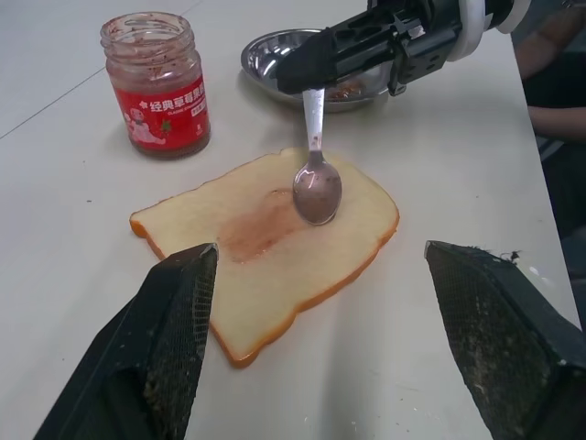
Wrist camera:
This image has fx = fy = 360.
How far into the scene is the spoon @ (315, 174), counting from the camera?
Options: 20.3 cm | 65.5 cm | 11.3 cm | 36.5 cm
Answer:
20.3 cm
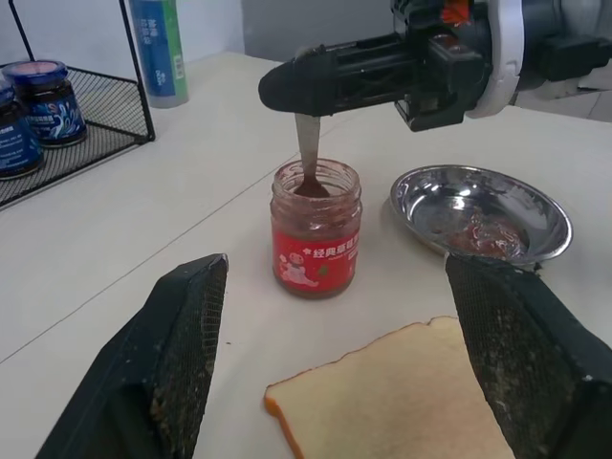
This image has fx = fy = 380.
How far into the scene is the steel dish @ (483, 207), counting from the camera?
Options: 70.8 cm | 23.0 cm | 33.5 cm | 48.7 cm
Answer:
33.5 cm
